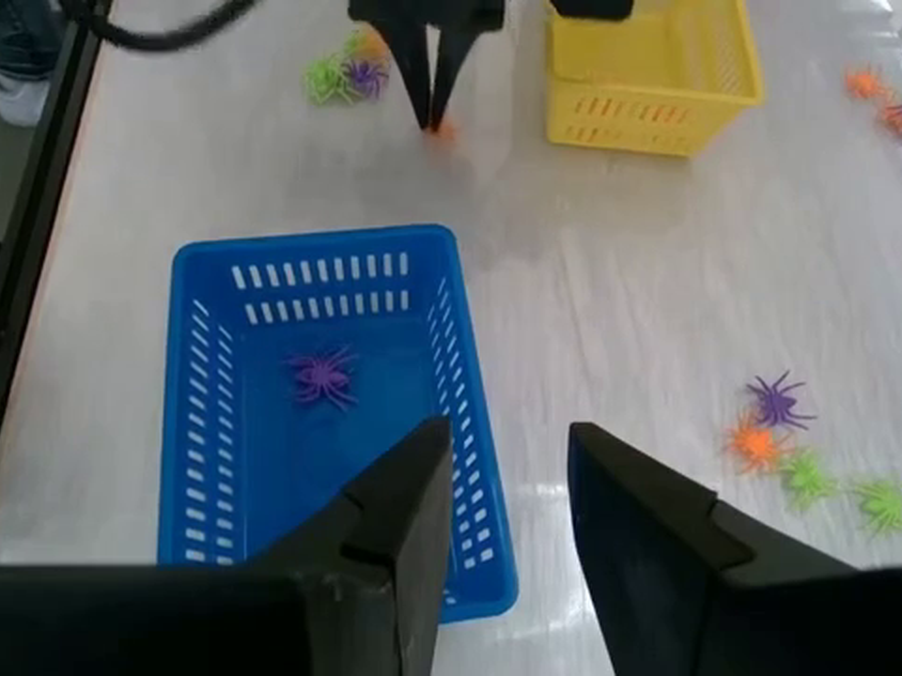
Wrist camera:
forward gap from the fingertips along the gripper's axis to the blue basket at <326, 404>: 0.15m
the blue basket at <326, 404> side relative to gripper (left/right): left
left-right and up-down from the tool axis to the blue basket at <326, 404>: left by 0.07m, down by 0.07m
